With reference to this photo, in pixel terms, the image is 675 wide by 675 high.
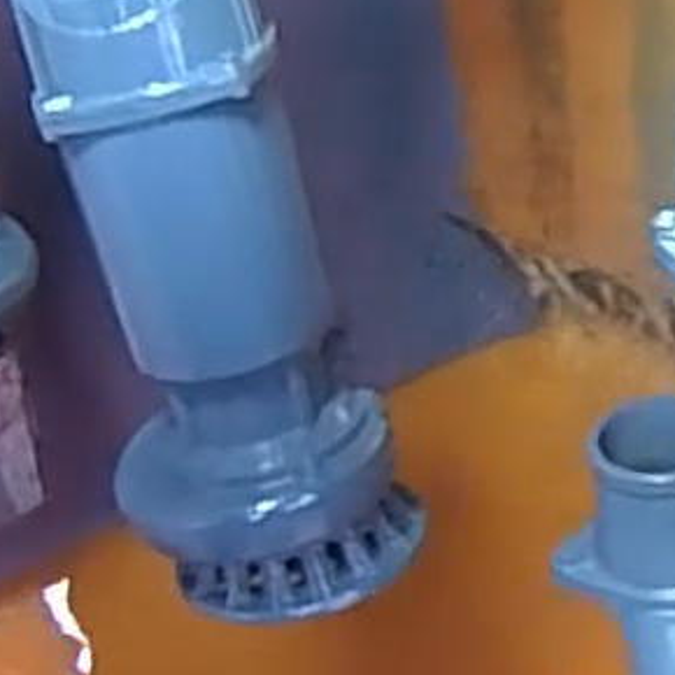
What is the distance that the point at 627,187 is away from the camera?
176.3cm

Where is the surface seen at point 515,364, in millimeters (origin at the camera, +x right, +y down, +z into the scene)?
(229, 36, 2030)

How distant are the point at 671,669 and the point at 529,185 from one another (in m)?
1.177

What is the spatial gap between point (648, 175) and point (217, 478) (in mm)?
953

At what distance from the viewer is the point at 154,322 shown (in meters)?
0.872

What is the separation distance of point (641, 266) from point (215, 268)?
40.57 inches

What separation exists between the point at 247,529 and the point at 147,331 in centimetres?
12.5

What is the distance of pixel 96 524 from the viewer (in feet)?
5.904

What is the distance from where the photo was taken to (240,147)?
0.821m

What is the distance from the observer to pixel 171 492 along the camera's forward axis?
3.000ft

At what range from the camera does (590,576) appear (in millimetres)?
794

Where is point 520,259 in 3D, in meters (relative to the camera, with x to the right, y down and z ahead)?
(0.237, -0.100, 2.059)

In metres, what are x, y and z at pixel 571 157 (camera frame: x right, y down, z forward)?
(0.264, -0.203, 1.808)

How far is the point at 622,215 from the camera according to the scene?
1.788 metres

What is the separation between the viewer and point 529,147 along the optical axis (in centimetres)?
185.7

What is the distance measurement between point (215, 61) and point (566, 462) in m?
1.148

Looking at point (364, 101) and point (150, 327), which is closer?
point (150, 327)

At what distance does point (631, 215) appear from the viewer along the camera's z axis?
177.1 cm

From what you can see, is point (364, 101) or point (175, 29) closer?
point (175, 29)

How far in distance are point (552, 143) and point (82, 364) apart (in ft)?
1.981
